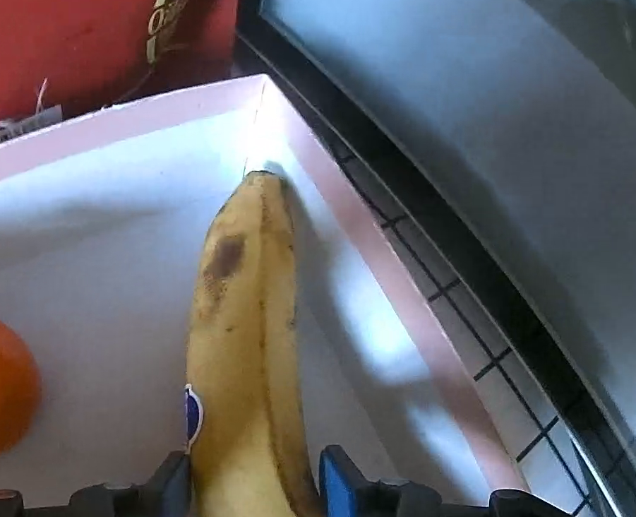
How far back from the lens is the pink box at pixel (392, 265)? Reply in plain English.
Roughly 0.151 m from the viewpoint.

From the camera's point of view, is point (433, 15) more than 0.09 m away?
yep

Compare the depth of point (277, 494) and point (406, 452); which is closer to the camera? Reply in plain English.
Point (277, 494), I think.

If I'm looking through this camera, how far away is point (505, 233)? Reply in plain English.
Roughly 0.188 m from the viewpoint.

